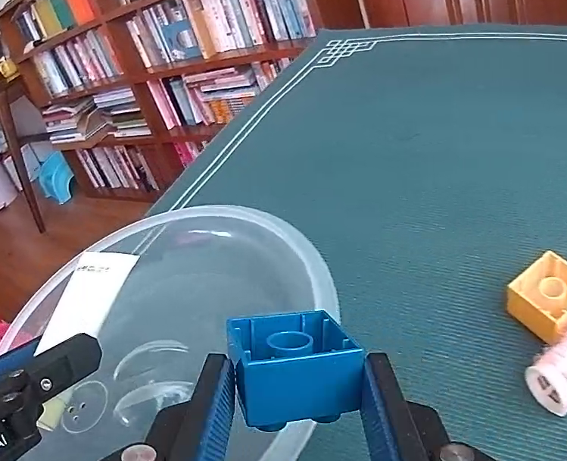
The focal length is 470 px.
- Camera-to-yellow brick at <550, 303> range?
- 17.9 cm
- Which is further off, the blue toy brick at <297, 368> or the spot at pixel <48, 42>?
- the spot at pixel <48, 42>
- How far into the scene is the spot at pixel <543, 215>, counting from the camera?
- 24.5 cm
- How far off is the spot at pixel <43, 193> from whoever took this picture?
- 251.9 cm
- For this photo, is the spot at pixel <429, 421> or the spot at pixel <490, 29> closer to the camera?
- the spot at pixel <429, 421>
- Estimate the true distance between the yellow brick at <550, 303> and the blue toy brick at <297, 368>.
- 13.6 cm
- Estimate the real-world distance between the spot at pixel <378, 38> and the spot at pixel <543, 215>.
- 37.6 cm
